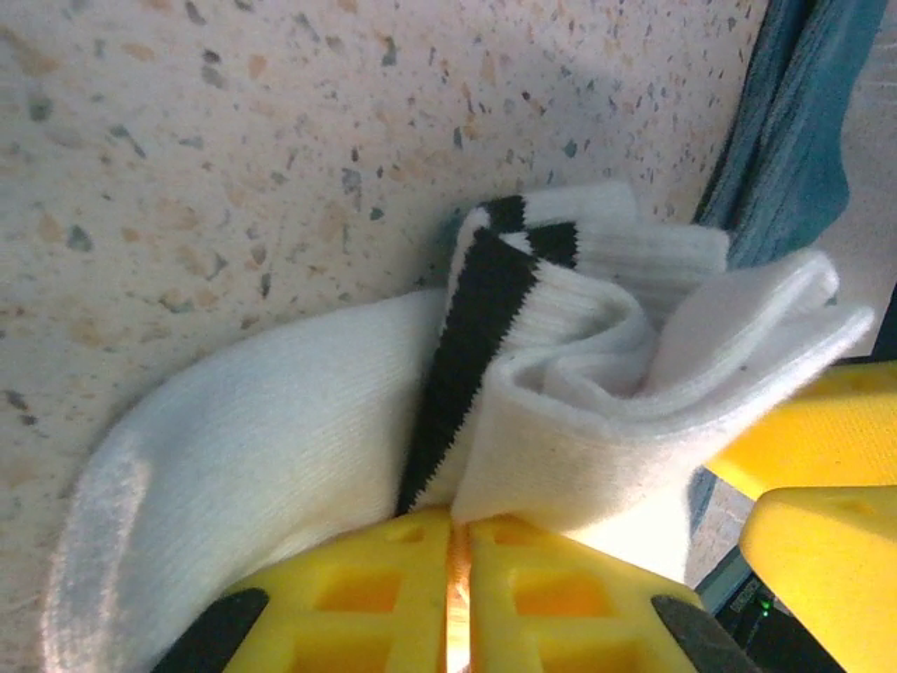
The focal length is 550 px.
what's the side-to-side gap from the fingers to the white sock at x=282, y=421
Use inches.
0.8 in left.
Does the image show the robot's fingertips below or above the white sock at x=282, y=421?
Below.
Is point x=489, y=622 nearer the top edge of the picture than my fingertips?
No.
